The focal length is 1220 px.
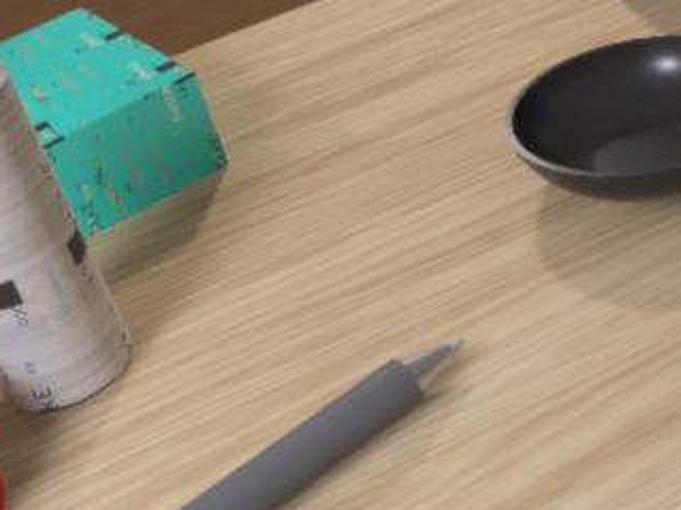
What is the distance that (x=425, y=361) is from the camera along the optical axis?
43.5 centimetres

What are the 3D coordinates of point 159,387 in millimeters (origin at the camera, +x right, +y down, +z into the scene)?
(-70, 51, 492)

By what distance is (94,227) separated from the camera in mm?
603

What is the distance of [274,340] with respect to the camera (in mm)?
496

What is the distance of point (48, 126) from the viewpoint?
0.590 m

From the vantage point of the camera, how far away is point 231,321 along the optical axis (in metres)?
0.515

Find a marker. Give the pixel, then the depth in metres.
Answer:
[280,472], 0.409 metres

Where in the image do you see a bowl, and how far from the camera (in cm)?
[645, 116], 54.7 cm

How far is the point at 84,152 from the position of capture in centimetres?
58.5

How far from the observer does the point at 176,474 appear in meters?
0.447

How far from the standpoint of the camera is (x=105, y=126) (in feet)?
1.923

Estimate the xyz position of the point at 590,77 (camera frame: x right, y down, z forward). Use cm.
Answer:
(11.6, -8.2, 55.6)

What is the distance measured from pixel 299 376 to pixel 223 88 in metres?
0.279
